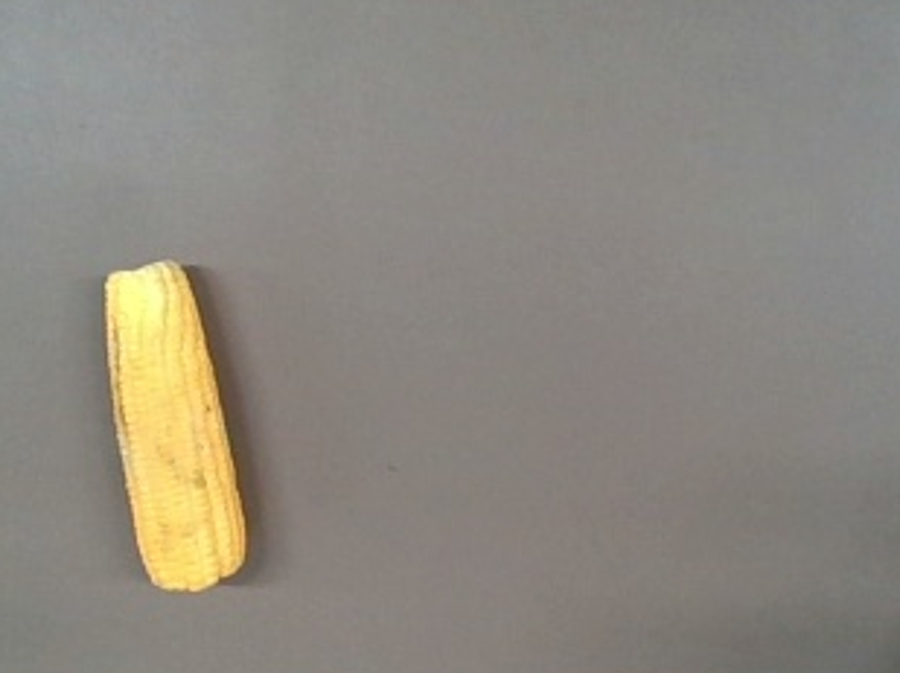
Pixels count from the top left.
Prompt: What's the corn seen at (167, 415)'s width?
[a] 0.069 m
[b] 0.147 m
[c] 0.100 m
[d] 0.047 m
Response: [d]

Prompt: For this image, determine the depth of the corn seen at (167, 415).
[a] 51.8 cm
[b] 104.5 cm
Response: [a]

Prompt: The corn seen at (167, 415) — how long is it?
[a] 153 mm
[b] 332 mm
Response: [a]

